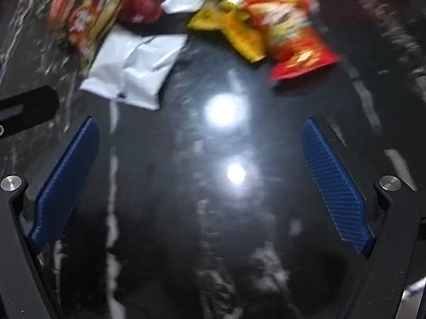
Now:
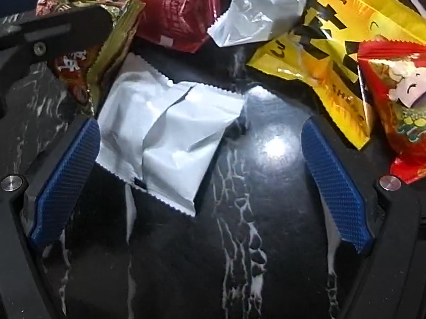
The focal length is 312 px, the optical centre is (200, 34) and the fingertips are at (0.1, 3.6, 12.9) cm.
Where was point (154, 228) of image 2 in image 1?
[131, 126]
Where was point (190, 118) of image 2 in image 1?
[153, 50]
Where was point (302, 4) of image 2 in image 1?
out of view
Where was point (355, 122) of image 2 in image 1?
[250, 46]
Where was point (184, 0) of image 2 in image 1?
out of view
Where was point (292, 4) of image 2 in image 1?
out of view
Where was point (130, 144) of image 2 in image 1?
[115, 68]
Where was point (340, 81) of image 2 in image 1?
[239, 23]
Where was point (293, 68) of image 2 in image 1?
[215, 23]
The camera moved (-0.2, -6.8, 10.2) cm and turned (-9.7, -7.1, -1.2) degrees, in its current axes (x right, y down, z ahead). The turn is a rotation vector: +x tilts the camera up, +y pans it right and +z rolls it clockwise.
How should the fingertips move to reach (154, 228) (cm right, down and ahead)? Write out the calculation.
In image 1: (131, 126)
Lens distortion: too large to triangulate
Depth ≈ 12.8 cm
Right of the camera ≈ -2.2 cm
Down from the camera ≈ 9.3 cm
Offset = (right, down, depth) - fingertips = (-2.2, 9.3, 12.8) - (0.1, 3.6, 12.9) = (-2.3, 5.7, -0.1) cm
Between the fingers? no
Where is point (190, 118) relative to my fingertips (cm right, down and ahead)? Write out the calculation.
In image 1: (153, 50)
Lens distortion: small
Without the rotation = (153, 50) rotated by (9.7, 7.1, 1.2) degrees = (192, -4)
Parallax in y = -4 - 118 = -122 px
Pixels from centre = -4 - 34 = -38 px
Depth = (focal length × move down - pixels from centre × move ahead) / parallax = (312 × (-6.8) - (-38) × 10.2) / (-122) = (-2121.6 - (-387.6)) / (-122) = -1734 / (-122) = 14.2 cm
Right of the camera = (x - centre x) × depth / focal length = (190 - 200) × 14.2 / 312 = -0.5 cm
Down from the camera = (y - centre y) × depth / focal length = (118 - 34) × 14.2 / 312 = 3.8 cm
Offset = (right, down, depth) - fingertips = (-0.5, 3.8, 14.2) - (0.1, 3.6, 12.9) = (-0.6, 0.2, 1.3) cm
Between the fingers? maybe
